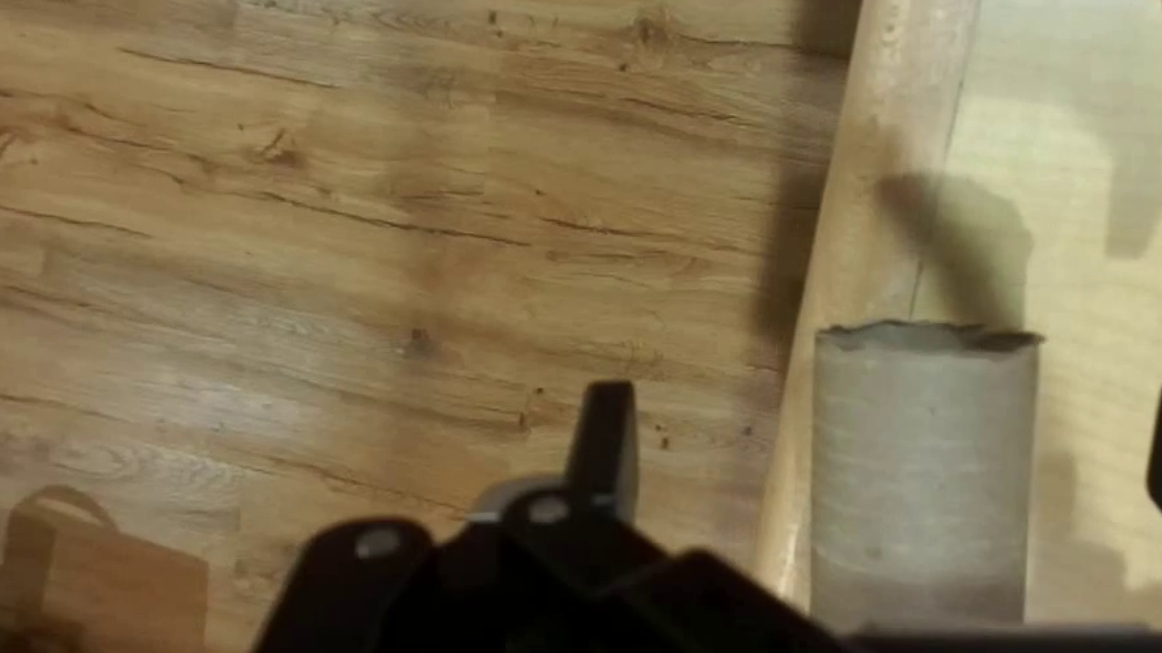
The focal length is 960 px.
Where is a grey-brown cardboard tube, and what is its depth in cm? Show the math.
Position in the image: (924, 469)
Edges: (813, 472), (1030, 484)
Span in the image = sqrt((1030 - 813)^2 + (484 - 472)^2) = 217 px
Actual span: about 4.0 cm
Depth = focal length * actual span / span in the image = 960 * 4.0 / 217 = 17.7 cm
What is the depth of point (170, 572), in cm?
119.4
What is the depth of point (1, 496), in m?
1.223
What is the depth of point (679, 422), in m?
1.040
